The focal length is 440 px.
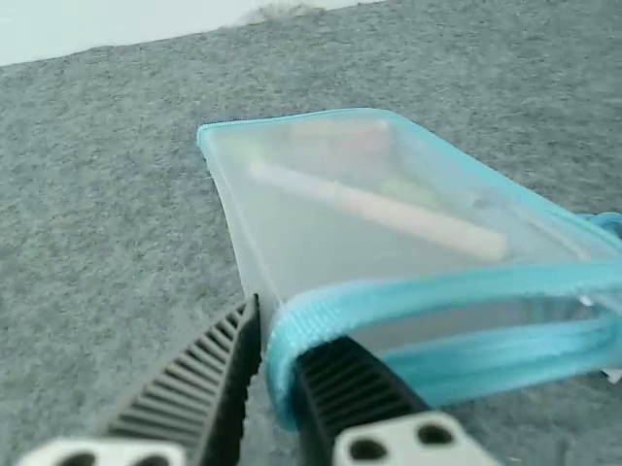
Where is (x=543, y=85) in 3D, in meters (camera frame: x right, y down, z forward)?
(0.165, -0.105, 0.310)

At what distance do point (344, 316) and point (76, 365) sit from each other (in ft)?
0.56

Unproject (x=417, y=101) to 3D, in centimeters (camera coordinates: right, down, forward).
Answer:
(7.7, -9.5, 31.4)

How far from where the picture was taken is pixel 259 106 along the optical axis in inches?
12.92

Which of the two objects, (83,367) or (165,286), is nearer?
(83,367)

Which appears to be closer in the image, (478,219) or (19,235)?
(478,219)

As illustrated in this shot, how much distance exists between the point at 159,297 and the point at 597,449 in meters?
0.21

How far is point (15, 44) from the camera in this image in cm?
39.1

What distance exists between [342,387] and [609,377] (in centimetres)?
15.4

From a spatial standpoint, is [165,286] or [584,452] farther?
[165,286]

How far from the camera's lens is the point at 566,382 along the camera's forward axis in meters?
0.19

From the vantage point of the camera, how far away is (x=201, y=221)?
10.38 inches

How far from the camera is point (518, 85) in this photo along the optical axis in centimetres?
31.3

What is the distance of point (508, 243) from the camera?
0.20 m

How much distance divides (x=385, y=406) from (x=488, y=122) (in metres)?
0.26

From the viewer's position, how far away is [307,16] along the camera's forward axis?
399 millimetres

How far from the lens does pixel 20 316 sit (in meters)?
0.23

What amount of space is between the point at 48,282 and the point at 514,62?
1.142ft

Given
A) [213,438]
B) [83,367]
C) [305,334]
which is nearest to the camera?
[213,438]

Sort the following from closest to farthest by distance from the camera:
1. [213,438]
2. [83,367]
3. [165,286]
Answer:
1. [213,438]
2. [83,367]
3. [165,286]

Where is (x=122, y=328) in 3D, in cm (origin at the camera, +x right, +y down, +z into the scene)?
(-9.5, 4.8, 22.4)

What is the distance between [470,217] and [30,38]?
0.41m

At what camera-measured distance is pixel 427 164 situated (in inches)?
9.81
